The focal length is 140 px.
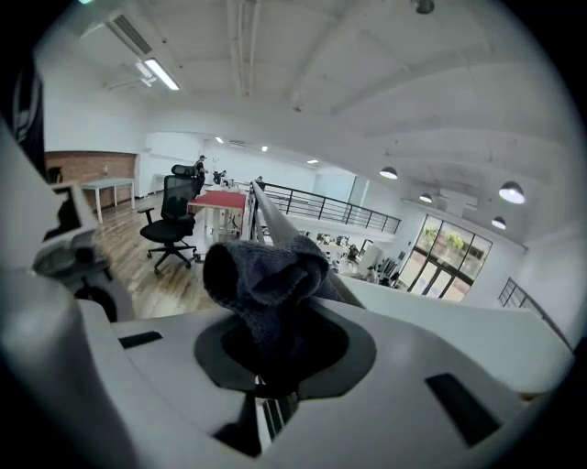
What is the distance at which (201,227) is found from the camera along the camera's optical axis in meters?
2.568

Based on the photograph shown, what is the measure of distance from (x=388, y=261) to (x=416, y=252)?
1411 millimetres

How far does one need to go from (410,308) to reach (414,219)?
6.138 meters

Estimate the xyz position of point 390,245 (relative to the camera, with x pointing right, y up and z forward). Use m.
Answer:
(4.899, -0.724, 6.205)

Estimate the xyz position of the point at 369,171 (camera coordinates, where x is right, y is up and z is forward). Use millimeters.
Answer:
(2743, 2155, 4468)

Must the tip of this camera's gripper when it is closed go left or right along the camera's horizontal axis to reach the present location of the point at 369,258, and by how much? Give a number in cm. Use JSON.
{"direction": "right", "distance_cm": 410.3}

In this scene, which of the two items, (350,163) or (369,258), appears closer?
(350,163)

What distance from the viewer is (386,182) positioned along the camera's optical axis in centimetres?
477.2

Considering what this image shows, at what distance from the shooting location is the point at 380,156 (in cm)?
391.0

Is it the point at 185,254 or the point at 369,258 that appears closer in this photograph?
the point at 185,254

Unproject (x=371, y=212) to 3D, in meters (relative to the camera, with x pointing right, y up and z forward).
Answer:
(3.281, 0.790, 5.353)

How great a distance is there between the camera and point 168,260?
142.1 cm

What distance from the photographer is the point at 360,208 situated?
16.757ft

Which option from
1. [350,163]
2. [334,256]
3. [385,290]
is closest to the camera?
[385,290]

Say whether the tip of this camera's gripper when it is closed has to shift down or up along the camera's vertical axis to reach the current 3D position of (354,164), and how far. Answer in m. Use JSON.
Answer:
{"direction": "up", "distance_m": 2.314}

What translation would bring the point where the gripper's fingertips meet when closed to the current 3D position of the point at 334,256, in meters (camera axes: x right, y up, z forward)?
(1.761, -1.041, 5.709)

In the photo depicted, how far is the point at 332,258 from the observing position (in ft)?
18.751

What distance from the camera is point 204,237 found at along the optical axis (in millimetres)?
2196

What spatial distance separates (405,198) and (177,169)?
7779 mm

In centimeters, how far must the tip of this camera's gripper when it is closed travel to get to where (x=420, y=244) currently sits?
757.4

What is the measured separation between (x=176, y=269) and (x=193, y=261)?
0.262 metres

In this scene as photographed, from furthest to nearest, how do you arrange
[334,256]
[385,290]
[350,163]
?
[334,256]
[350,163]
[385,290]

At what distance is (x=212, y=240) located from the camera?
2188mm

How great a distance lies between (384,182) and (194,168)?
5976mm

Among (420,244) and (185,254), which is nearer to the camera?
(185,254)

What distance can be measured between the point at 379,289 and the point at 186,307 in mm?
2095

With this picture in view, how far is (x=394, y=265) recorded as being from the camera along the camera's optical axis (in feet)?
18.338
